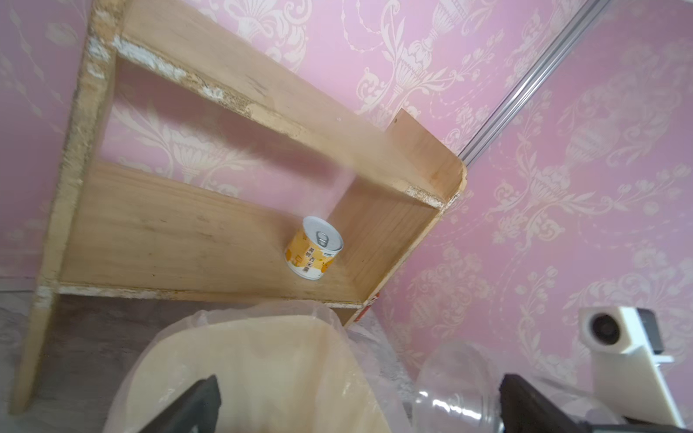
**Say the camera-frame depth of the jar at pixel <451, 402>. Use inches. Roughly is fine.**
6 inches

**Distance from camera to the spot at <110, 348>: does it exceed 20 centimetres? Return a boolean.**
True

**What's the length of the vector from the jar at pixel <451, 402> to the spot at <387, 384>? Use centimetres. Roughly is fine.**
20 centimetres

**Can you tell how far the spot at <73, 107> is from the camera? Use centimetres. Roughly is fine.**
20 centimetres

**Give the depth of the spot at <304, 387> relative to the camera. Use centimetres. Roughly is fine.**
35 centimetres

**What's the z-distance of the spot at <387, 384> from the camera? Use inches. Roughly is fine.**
13 inches

